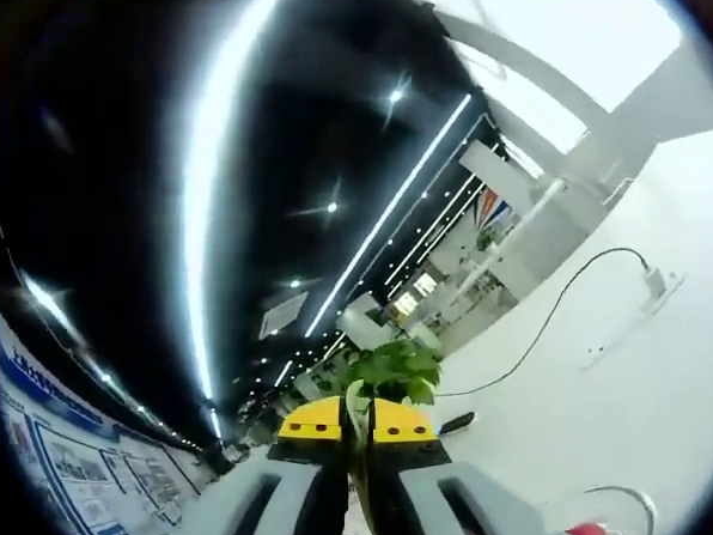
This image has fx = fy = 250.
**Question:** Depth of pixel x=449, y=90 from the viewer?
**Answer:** ~2.83 meters

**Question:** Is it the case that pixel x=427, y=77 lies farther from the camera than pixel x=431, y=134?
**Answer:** Nope

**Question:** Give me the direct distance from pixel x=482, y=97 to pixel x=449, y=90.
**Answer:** ~1.19 meters

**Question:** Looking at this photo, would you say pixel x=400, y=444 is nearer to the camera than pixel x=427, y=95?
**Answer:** Yep

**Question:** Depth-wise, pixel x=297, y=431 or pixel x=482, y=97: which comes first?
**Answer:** Pixel x=297, y=431

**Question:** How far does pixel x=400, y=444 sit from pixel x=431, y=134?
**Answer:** ~4.08 meters

